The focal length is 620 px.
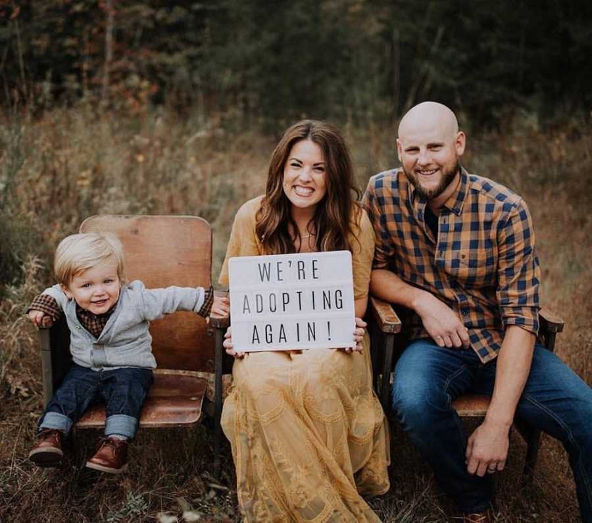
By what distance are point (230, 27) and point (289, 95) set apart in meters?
1.52

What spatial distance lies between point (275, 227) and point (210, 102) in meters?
7.33

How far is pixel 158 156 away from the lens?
6.20m

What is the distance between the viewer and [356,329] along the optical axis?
9.05 feet

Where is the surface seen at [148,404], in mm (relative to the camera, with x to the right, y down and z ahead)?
(-665, 646, 2801)

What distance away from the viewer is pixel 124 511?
9.10ft

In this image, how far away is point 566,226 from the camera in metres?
5.82

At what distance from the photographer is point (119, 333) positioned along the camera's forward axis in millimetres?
2822

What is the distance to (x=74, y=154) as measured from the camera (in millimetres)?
5395

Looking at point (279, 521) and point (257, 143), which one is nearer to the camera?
point (279, 521)

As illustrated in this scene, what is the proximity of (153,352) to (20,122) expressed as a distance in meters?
2.76

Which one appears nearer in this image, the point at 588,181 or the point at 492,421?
the point at 492,421

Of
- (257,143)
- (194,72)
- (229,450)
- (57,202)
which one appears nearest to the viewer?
(229,450)

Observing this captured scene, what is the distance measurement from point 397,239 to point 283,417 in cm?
111

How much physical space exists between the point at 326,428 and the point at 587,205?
467 centimetres

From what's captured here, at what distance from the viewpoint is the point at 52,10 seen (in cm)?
881

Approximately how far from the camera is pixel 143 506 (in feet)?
9.16

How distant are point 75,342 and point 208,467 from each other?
0.91 metres

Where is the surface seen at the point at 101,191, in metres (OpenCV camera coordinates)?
(-1.64, -0.59, 5.23)

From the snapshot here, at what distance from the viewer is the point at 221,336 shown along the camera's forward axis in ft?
9.19

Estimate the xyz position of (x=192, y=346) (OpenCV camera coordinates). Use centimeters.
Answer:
(-55, 45, 328)

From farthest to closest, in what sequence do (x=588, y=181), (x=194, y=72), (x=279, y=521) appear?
(x=194, y=72) → (x=588, y=181) → (x=279, y=521)

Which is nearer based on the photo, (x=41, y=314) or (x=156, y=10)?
(x=41, y=314)
